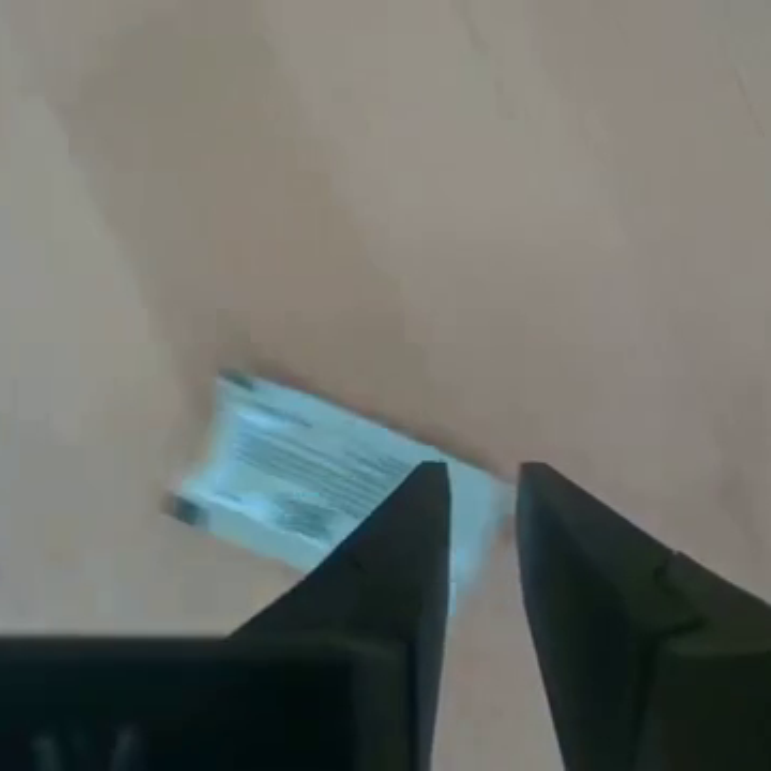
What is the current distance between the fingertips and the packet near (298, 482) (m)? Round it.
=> 0.05 meters
